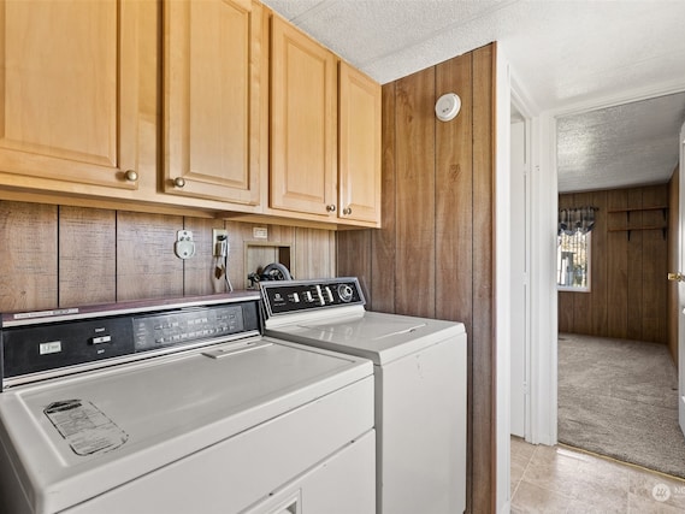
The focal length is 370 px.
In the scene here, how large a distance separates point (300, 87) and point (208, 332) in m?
1.04

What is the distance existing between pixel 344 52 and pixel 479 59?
618 millimetres

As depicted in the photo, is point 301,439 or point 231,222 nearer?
point 301,439

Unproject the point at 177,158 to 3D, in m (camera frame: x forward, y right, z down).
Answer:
(1.13, -0.50, -0.30)

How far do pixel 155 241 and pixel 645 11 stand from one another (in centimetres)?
210

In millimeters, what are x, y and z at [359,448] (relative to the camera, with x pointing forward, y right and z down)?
(1055, 50, 548)

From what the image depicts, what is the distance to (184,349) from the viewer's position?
124 centimetres

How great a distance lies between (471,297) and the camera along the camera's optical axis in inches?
66.1

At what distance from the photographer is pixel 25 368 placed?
3.14ft

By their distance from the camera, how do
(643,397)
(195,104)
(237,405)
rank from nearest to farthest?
(237,405) → (195,104) → (643,397)

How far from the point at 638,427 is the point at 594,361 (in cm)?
192

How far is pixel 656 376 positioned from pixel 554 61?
11.9 ft

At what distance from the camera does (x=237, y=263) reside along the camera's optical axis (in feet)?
5.51

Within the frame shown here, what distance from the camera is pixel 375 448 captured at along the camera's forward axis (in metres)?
1.14

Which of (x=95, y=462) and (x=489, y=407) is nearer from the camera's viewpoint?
(x=95, y=462)

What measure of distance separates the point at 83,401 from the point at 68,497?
0.36 metres

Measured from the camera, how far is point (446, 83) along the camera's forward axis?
176 centimetres

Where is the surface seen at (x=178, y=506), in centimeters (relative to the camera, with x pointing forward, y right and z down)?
(68, -29, 45)

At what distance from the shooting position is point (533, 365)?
2.41 m

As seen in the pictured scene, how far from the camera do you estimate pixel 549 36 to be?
1577mm

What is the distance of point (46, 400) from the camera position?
2.87 ft

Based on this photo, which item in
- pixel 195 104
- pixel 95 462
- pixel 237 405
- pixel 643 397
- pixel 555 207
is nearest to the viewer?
pixel 95 462
